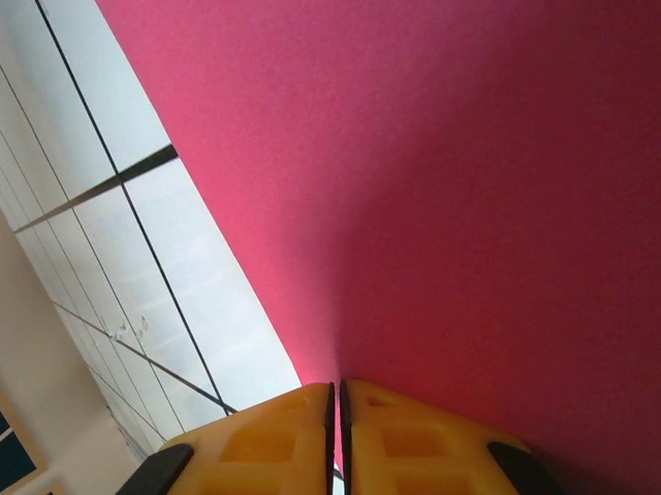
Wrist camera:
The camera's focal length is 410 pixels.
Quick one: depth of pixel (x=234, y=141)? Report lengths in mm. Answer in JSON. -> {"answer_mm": 83}
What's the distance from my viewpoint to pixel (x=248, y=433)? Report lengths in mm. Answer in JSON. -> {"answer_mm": 70}
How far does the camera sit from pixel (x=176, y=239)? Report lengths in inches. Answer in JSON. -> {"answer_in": 5.2}
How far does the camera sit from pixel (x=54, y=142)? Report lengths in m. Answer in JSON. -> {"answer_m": 0.191}
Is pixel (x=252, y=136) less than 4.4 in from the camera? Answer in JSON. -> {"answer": true}
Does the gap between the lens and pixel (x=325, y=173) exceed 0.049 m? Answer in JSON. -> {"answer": true}
